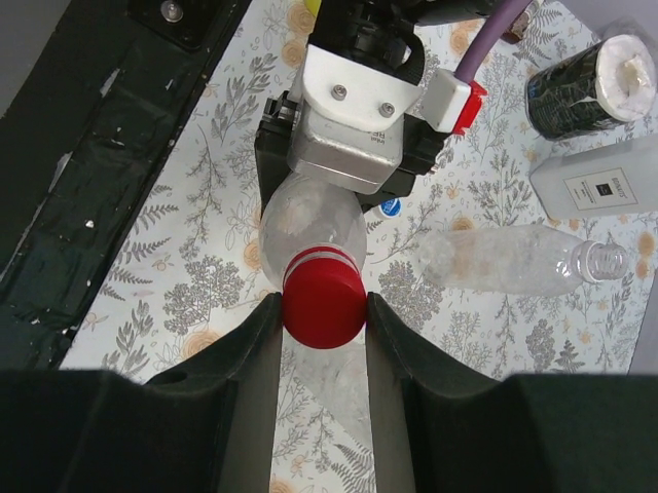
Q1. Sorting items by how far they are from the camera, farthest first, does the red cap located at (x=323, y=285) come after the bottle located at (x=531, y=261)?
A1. yes

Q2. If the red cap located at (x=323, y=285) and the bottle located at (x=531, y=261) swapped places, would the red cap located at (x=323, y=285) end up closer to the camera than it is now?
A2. no

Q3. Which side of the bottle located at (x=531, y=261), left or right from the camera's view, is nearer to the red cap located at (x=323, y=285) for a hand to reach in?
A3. left

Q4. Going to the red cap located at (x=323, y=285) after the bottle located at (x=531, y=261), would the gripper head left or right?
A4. left

